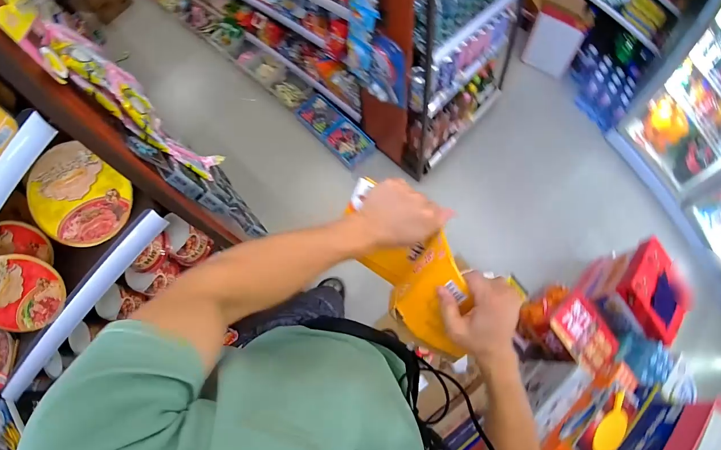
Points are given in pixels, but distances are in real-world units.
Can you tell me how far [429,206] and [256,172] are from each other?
1.219 metres

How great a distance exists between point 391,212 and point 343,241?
0.071 metres

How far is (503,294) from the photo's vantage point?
396 mm

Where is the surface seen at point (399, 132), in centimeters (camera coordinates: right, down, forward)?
(15.7, -35.5, 133.8)

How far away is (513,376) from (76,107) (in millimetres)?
627

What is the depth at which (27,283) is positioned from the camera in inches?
14.15

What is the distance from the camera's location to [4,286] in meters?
0.323

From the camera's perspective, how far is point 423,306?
0.452 metres

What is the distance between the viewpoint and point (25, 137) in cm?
25.6

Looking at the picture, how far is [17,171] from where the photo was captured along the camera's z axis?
263 millimetres

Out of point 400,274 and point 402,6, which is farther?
point 402,6

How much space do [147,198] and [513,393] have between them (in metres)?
0.593

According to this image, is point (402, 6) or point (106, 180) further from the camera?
point (402, 6)

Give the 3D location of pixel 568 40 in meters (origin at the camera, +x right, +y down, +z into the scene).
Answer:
(1.133, -0.914, 1.424)

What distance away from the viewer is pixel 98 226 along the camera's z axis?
44.9 centimetres

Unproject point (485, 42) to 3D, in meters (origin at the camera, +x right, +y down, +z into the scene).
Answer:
(0.502, -0.674, 1.157)

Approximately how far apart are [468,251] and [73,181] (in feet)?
4.874

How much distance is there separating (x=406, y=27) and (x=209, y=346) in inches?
33.63

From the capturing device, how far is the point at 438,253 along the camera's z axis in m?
0.453

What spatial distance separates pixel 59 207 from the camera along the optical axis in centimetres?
39.8
